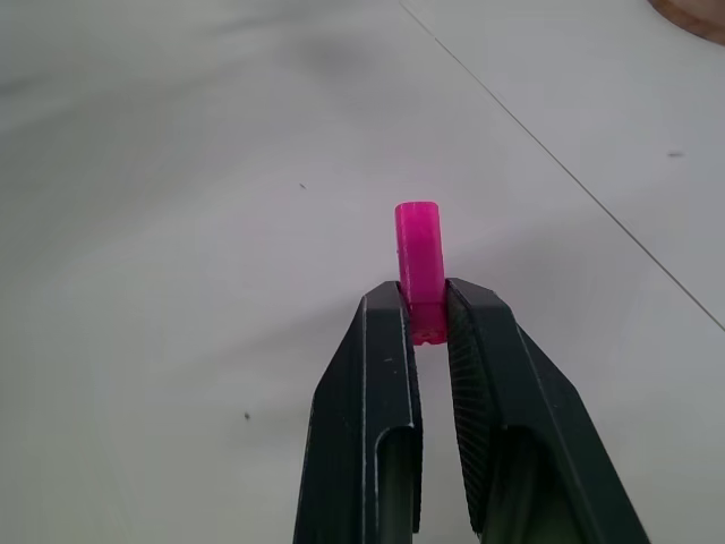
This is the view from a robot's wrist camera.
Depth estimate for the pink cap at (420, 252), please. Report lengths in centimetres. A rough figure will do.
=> roughly 10cm
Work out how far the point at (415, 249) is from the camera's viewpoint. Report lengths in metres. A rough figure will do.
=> roughly 0.10m
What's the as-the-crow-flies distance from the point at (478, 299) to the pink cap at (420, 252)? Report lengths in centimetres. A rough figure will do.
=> roughly 2cm
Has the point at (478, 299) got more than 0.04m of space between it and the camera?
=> yes
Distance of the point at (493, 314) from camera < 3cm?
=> no
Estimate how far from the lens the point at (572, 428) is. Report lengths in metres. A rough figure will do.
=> roughly 0.06m
